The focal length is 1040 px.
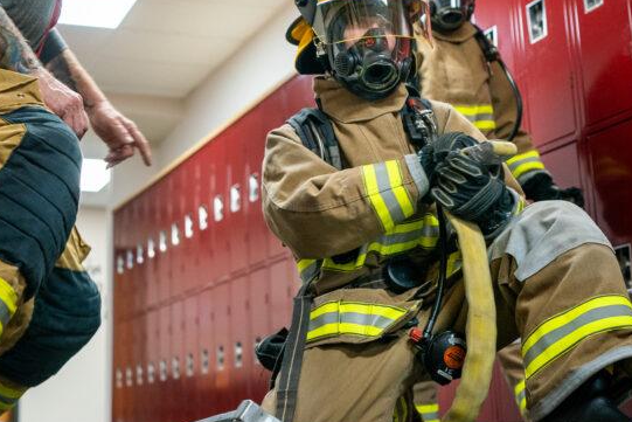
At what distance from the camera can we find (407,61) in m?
2.35

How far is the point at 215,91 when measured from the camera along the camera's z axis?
8.35 m

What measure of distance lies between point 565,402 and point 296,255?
27.0 inches

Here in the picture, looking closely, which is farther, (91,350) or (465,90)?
(91,350)

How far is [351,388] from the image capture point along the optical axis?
2.09 m

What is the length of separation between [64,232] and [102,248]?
1270cm

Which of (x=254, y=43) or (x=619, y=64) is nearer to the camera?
(x=619, y=64)

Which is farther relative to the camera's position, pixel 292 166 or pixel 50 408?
pixel 50 408

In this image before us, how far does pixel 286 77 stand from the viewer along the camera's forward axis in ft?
18.3

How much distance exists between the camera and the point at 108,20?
713 cm

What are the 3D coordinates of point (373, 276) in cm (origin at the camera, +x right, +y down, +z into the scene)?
(12, 13, 219)

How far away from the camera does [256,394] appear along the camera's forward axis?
579cm

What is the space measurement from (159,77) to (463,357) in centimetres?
680

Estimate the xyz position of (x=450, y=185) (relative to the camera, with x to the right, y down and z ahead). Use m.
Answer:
(0.25, -0.05, 2.00)

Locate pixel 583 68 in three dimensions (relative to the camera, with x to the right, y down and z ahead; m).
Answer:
(0.85, -0.46, 3.40)

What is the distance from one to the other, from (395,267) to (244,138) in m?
4.09

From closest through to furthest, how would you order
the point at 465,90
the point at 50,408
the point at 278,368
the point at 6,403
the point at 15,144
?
the point at 15,144 → the point at 6,403 → the point at 278,368 → the point at 465,90 → the point at 50,408

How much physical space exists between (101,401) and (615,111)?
10.8m

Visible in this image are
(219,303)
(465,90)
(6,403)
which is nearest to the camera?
(6,403)

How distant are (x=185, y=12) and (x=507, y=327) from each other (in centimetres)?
532

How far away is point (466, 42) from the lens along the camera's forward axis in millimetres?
3238

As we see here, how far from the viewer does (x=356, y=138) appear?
90.5 inches

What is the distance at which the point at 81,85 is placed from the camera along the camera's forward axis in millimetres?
2130
